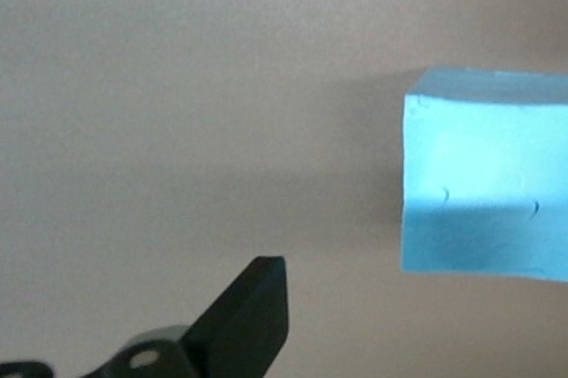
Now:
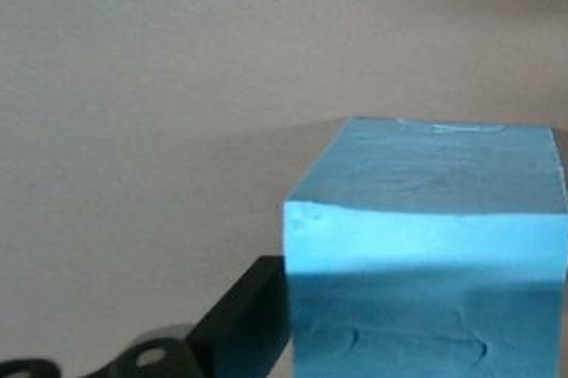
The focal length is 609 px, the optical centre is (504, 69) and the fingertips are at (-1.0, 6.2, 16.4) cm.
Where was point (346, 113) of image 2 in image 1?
[428, 63]
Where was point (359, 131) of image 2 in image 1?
[440, 72]
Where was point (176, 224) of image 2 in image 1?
[296, 147]
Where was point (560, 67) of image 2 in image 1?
out of view
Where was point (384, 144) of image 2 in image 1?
[460, 78]
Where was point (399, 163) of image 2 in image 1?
[475, 86]
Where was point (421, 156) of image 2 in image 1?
[489, 84]
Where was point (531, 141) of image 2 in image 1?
[566, 81]
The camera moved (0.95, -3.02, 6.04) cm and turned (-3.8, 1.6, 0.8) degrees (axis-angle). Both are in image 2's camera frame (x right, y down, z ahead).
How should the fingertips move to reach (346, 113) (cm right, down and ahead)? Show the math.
In image 1: (428, 63)
Lens distortion: small
Without the rotation = (428, 63) rotated by (3.8, -1.6, -0.8) degrees = (410, 24)
Parallax in y = 24 - 113 = -89 px
Pixels from centre = 24 - 69 = -45 px
Depth = (focal length * move down - pixels from centre * move ahead) / parallax = (609 * (-3.02) - (-45) * 6.04) / (-89) = (-1839.18 - (-271.8)) / (-89) = -1567.38 / (-89) = 17.6 cm
Right of the camera = (x - centre x) * depth / focal length = (346 - 504) * 17.6 / 609 = -4.6 cm
Down from the camera = (y - centre y) * depth / focal length = (113 - 69) * 17.6 / 609 = 1.3 cm
Offset = (right, down, depth) - fingertips = (-4.6, 1.3, 17.6) - (-1.0, 6.2, 16.4) = (-3.6, -4.9, 1.2) cm
Between the fingers? no
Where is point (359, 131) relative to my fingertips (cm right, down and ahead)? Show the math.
In image 1: (440, 72)
Lens distortion: small
Without the rotation = (440, 72) rotated by (3.8, -1.6, -0.8) degrees = (422, 33)
Parallax in y = 33 - 131 = -98 px
Pixels from centre = 33 - 69 = -36 px
Depth = (focal length * move down - pixels from centre * move ahead) / parallax = (609 * (-3.02) - (-36) * 6.04) / (-98) = (-1839.18 - (-217.44)) / (-98) = -1621.74 / (-98) = 16.5 cm
Right of the camera = (x - centre x) * depth / focal length = (359 - 504) * 16.5 / 609 = -3.9 cm
Down from the camera = (y - centre y) * depth / focal length = (131 - 69) * 16.5 / 609 = 1.7 cm
Offset = (right, down, depth) - fingertips = (-3.9, 1.7, 16.5) - (-1.0, 6.2, 16.4) = (-2.9, -4.5, 0.1) cm
Between the fingers? no
